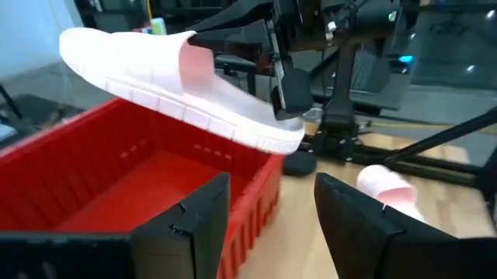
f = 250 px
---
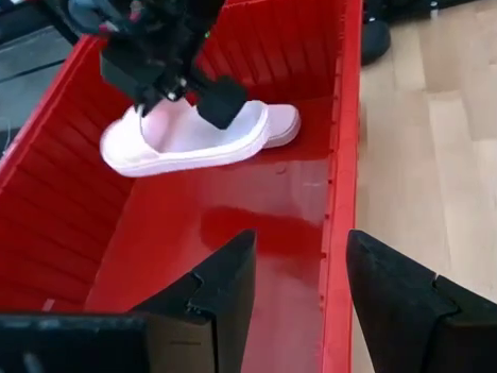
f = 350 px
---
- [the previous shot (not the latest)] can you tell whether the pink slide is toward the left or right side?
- left
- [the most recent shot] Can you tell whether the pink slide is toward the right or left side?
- left
